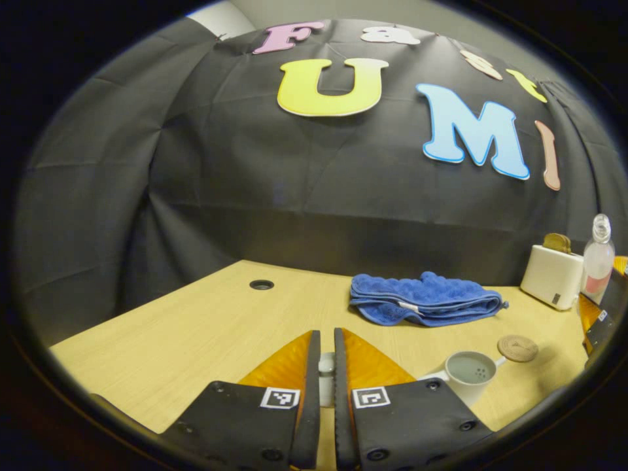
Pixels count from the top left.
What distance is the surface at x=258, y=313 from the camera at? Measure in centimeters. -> 34.9
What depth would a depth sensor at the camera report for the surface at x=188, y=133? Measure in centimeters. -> 54.0
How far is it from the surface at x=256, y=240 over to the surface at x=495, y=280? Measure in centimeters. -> 78.7
